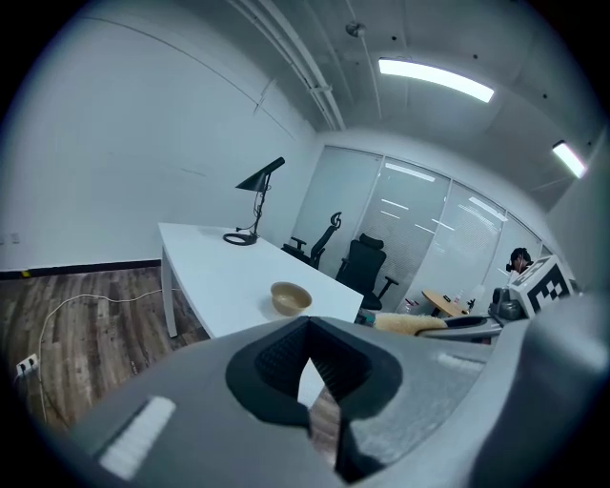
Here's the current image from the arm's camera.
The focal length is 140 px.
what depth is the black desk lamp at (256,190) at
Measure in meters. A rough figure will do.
The image puts the black desk lamp at (256,190) at a depth of 0.7 m.
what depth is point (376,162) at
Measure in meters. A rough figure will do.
The image puts point (376,162) at a depth of 2.0 m.
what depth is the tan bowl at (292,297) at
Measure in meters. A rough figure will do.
The image puts the tan bowl at (292,297) at a depth of 0.4 m.
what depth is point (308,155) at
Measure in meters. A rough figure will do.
The image puts point (308,155) at a depth of 2.4 m.
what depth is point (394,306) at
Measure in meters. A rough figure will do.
The image puts point (394,306) at a depth of 1.8 m.
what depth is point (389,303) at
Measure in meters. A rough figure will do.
The image puts point (389,303) at a depth of 1.9 m.
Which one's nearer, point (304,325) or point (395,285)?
Between point (304,325) and point (395,285), the one more in the foreground is point (304,325).
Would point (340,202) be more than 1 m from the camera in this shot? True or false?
true
